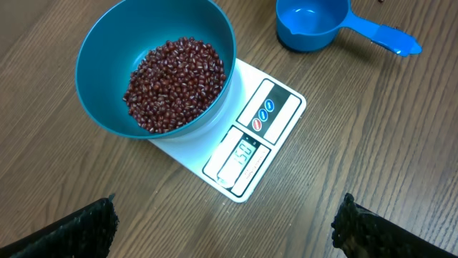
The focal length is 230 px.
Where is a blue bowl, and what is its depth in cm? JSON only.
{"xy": [144, 22], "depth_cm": 27.8}
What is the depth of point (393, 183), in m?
0.259
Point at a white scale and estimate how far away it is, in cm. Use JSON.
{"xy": [226, 151], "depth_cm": 27.7}
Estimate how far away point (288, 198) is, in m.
0.270
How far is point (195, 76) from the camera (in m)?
0.265
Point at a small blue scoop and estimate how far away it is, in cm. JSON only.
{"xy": [310, 18], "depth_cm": 32.2}
